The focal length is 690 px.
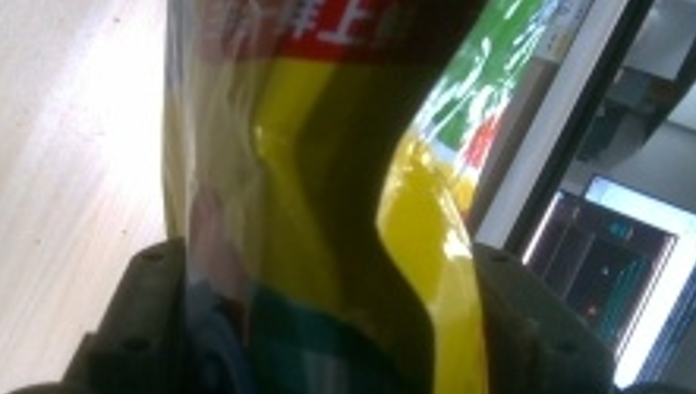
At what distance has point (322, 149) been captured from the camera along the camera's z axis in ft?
0.211

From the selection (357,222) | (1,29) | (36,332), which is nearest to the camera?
(357,222)

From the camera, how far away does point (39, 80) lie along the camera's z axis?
0.245 metres

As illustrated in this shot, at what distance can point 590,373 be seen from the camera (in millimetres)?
75

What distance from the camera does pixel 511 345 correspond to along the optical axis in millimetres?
82

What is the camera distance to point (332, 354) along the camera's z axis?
6.6 cm

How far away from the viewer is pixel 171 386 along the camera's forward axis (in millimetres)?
72

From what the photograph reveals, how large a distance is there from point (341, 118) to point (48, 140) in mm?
232

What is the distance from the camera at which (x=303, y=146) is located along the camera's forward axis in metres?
0.064

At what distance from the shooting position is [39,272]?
28.6 centimetres

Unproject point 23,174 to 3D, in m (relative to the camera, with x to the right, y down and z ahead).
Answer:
(-0.127, -0.009, 0.255)

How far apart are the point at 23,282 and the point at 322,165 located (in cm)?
25.7

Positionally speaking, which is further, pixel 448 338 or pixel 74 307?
pixel 74 307

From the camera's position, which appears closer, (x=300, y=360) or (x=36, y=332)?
(x=300, y=360)

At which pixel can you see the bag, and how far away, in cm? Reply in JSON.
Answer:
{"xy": [329, 152], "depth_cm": 6.4}

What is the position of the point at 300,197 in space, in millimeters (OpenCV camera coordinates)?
(-5, 0, 65)

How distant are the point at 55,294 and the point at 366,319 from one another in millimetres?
277

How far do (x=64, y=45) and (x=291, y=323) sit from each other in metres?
0.222
